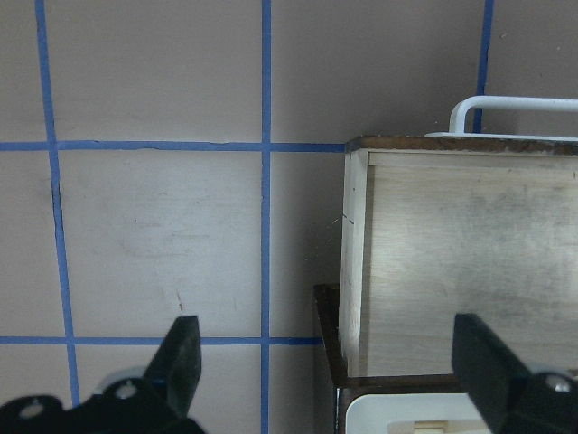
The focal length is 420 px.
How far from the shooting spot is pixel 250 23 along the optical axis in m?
0.453

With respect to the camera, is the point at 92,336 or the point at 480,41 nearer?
the point at 480,41

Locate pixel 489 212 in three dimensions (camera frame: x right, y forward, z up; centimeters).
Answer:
(17.2, 37.5, 0.3)

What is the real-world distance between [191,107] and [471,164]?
297 millimetres

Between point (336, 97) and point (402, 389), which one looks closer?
point (402, 389)

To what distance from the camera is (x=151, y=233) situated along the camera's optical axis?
0.492 metres

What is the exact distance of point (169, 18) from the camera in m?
0.450

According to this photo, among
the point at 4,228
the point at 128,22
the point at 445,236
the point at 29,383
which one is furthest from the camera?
the point at 29,383

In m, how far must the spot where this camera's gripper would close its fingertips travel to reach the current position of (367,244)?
0.217

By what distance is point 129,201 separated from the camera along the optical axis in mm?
484

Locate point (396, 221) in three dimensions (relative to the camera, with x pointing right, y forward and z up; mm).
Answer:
(88, 372, -5)

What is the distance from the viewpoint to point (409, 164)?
36.4 cm

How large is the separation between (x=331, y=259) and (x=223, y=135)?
0.628ft

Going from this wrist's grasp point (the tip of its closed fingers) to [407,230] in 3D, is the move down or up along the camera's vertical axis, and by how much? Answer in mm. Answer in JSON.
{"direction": "up", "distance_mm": 26}

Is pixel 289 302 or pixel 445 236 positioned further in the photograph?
pixel 289 302

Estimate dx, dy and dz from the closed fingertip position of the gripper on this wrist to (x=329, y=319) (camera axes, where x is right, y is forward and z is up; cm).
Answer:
(2.2, 27.5, -6.8)

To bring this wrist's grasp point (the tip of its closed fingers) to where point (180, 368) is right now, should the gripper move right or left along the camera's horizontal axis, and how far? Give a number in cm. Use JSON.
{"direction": "left", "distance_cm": 4.5}

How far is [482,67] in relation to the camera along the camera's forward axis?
1.533ft

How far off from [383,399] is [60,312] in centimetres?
39.4

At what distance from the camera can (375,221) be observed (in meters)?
0.370

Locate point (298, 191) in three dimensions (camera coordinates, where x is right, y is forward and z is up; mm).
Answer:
(2, 487, 28)

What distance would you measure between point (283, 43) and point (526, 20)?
0.267 meters

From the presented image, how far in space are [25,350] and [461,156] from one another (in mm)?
542

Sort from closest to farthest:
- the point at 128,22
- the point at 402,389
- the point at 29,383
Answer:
1. the point at 402,389
2. the point at 128,22
3. the point at 29,383

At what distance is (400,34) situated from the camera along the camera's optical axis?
459 mm

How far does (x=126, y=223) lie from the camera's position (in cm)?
48.9

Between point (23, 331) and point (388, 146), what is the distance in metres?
0.487
